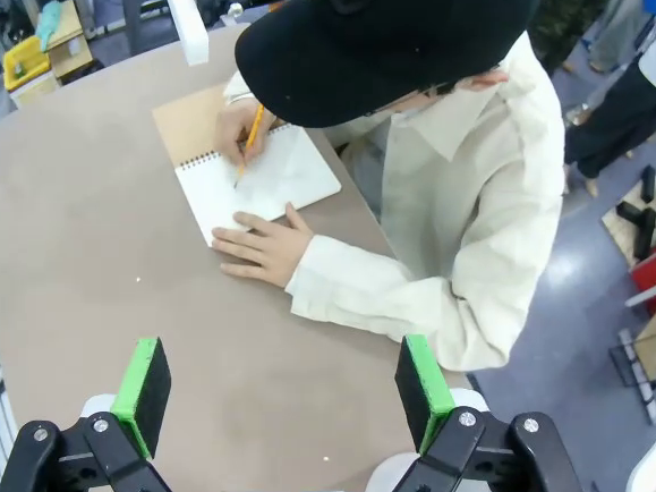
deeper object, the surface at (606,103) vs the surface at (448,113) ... surface at (606,103)
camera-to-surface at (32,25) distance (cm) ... 158.0
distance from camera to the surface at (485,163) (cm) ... 46.4
